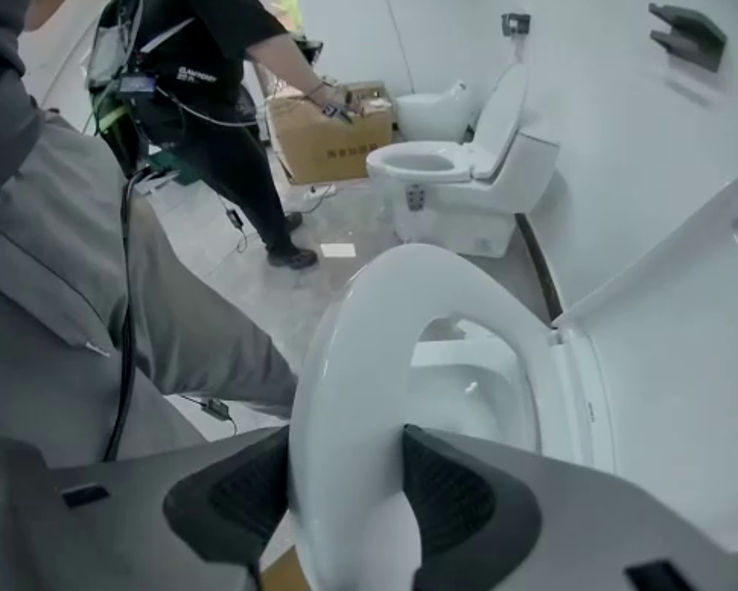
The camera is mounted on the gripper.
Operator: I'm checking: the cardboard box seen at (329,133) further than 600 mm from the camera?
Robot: yes
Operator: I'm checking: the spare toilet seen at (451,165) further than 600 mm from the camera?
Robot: yes
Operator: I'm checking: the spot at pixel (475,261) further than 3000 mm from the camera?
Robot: no
